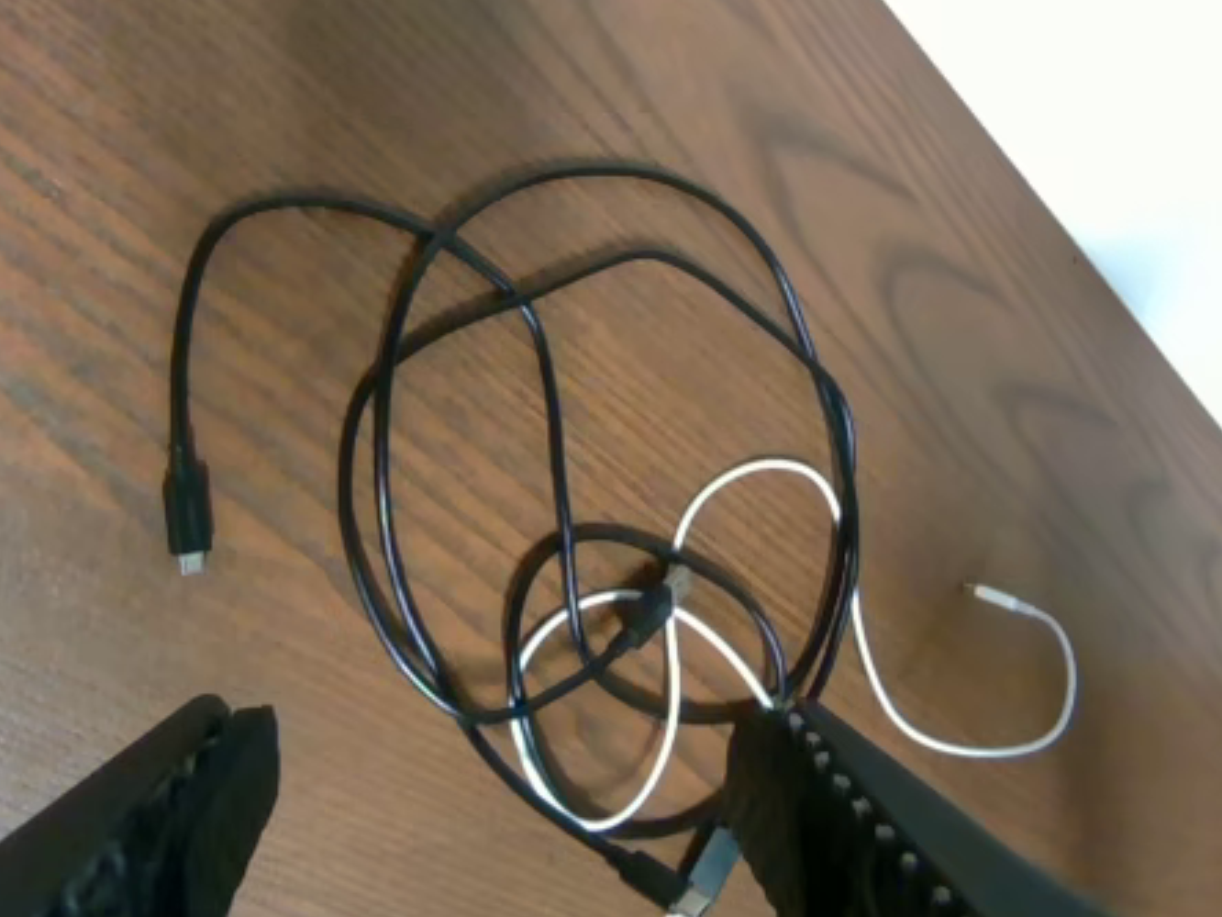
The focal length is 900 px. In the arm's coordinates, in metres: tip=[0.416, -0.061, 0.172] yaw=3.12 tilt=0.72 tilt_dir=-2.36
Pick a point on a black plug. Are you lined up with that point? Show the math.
Black plug: at (185, 475)
Where the gripper would land, going straight down: (164, 570)
Gap right in the image ≈ 0.004 m
Gap up in the image ≈ 0.026 m
Image right, in the arm's axes = (cos(yaw), sin(yaw)) = (cos(3.12), sin(3.12)) = (-1.000, 0.022)
Image up, in the arm's axes = (-sin(yaw), cos(yaw)) = (-0.022, -1.000)
Move = gap right × image right + gap up × image up = 0.004 × (-1.000, 0.022) + 0.026 × (-0.022, -1.000) = (-0.005, -0.026) m
New position = tip + move = (0.416, -0.061) + (-0.005, -0.026) = (0.411, -0.087) m
Distance to move = √((-0.005)² + (-0.026)²) = 0.026 m
Lined up (within 0.02 m)? 0.026 ≥ 0.02, so no
